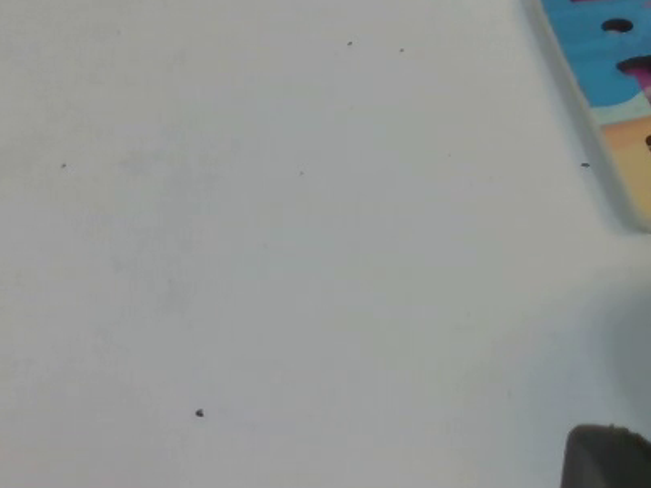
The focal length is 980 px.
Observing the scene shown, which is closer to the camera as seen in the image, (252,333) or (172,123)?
(252,333)

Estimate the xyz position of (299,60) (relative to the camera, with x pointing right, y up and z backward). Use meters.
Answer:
(-0.011, 0.077, -0.415)

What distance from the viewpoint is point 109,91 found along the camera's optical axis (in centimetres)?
41.1

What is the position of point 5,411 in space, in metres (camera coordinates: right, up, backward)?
(-0.093, -0.049, -0.280)

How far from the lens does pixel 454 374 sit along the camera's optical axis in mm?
274

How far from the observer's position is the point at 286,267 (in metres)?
0.317

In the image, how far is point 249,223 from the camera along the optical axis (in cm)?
33.7

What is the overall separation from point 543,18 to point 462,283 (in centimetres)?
16.2

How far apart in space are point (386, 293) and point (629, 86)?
130 millimetres

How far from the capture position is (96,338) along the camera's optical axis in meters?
0.299

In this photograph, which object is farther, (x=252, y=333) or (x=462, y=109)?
(x=462, y=109)

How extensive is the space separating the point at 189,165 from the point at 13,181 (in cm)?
6.8

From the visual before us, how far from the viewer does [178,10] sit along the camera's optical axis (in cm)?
46.1

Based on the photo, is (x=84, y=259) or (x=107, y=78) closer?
(x=84, y=259)

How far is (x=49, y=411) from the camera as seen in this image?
27.8 centimetres

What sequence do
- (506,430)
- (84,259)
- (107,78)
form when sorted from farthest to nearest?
(107,78)
(84,259)
(506,430)

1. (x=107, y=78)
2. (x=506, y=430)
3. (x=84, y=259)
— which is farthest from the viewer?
(x=107, y=78)

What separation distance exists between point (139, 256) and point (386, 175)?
91mm

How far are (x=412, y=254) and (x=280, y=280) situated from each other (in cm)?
4.3

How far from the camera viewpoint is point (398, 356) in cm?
28.2

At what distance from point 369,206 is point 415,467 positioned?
4.38 inches

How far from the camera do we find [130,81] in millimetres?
415

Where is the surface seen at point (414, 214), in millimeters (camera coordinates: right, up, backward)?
(30, 10, -330)
